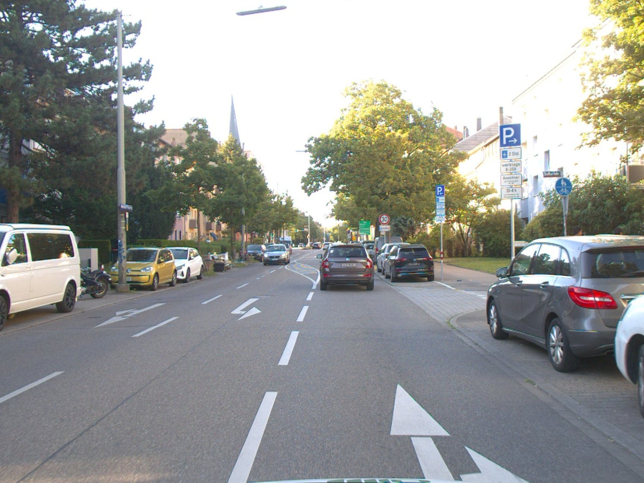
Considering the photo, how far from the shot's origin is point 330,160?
48226mm

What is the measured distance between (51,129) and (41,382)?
17210 millimetres

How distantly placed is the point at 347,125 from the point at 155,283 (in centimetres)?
2230

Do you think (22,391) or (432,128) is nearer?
(22,391)

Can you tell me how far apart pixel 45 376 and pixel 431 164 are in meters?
36.4

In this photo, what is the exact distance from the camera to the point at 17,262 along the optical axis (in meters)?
13.0

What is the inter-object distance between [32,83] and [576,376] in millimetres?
24071

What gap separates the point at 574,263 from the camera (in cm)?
757

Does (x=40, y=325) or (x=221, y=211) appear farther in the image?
(x=221, y=211)

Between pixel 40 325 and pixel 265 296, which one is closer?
pixel 40 325

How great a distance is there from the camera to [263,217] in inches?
2623

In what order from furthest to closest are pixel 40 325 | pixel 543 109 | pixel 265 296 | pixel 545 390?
pixel 543 109 > pixel 265 296 > pixel 40 325 > pixel 545 390

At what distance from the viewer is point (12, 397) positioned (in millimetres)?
6898

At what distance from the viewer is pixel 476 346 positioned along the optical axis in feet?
31.9

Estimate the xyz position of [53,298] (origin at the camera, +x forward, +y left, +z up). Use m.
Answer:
(14.94, 6.07, -1.22)

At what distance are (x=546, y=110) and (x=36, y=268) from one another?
38253 millimetres

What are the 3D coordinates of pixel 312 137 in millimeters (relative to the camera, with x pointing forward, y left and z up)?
(45901, 665, 6965)

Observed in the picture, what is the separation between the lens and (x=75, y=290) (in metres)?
16.3

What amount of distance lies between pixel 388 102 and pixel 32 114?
28.7 meters

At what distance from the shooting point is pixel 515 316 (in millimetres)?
9458

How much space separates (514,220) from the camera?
155 ft

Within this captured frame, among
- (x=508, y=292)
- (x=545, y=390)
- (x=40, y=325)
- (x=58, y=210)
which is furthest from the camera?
(x=58, y=210)

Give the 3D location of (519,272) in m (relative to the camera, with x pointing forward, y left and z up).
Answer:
(9.75, -2.98, -0.45)
